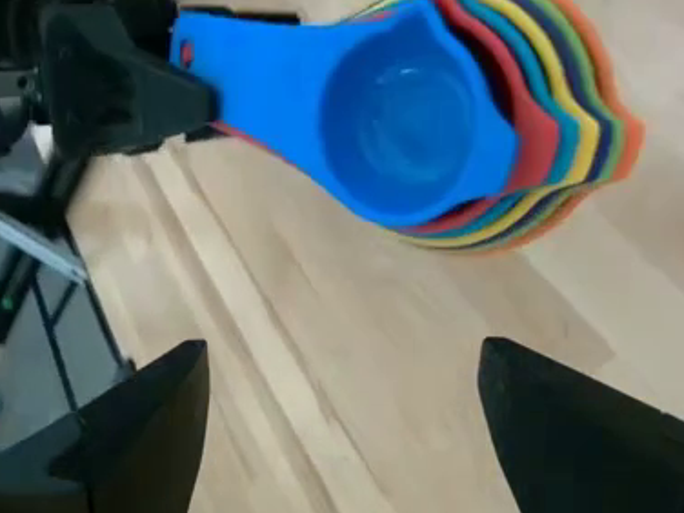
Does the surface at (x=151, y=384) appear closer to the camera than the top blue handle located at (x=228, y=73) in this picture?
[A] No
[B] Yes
B
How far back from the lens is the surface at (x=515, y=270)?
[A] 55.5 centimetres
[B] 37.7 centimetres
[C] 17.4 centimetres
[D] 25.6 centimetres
B
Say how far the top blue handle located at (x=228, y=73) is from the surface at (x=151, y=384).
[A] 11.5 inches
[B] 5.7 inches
B
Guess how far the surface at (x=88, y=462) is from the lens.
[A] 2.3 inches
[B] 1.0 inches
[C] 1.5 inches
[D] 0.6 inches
A
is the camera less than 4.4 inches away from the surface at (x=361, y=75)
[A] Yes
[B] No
B
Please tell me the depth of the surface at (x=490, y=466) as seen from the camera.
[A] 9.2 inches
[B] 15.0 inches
B
